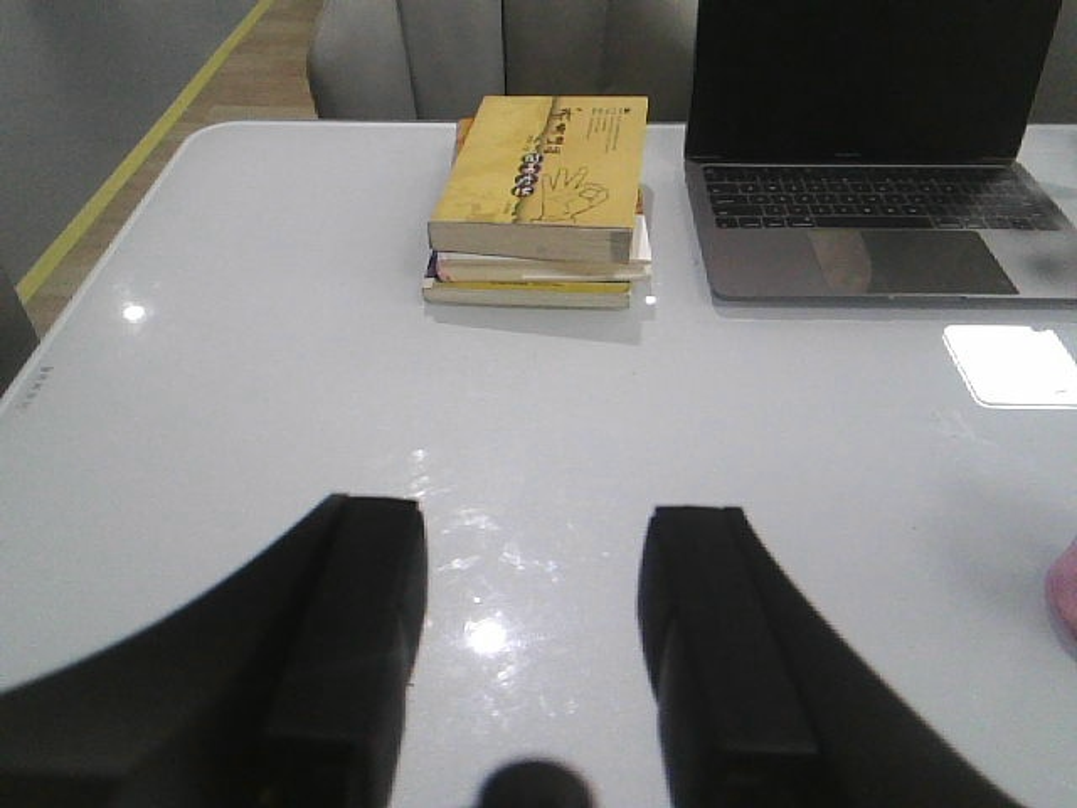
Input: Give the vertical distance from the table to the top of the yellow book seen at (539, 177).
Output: Its top is 69 mm up.
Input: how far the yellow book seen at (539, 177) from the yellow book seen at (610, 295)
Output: 106 mm
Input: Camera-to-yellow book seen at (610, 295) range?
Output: Maybe 597 mm.
